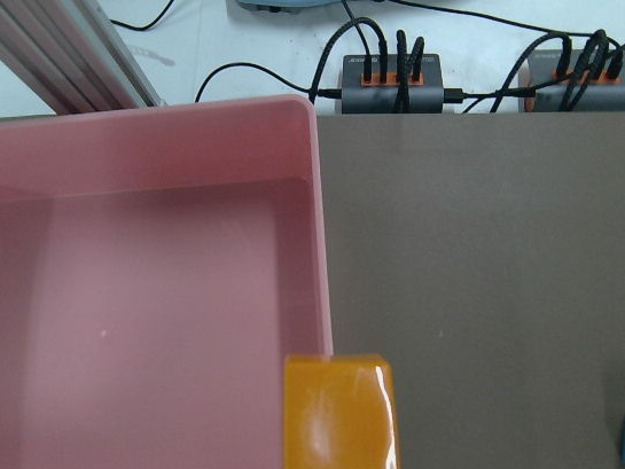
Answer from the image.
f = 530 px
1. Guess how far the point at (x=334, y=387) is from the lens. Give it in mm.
149 mm
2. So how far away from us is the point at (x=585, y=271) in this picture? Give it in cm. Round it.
37 cm
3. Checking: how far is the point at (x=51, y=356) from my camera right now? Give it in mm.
369 mm
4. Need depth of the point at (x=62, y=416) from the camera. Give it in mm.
357 mm
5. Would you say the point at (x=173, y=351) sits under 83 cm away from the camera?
Yep
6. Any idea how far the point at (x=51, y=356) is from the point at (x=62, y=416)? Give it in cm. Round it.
4 cm
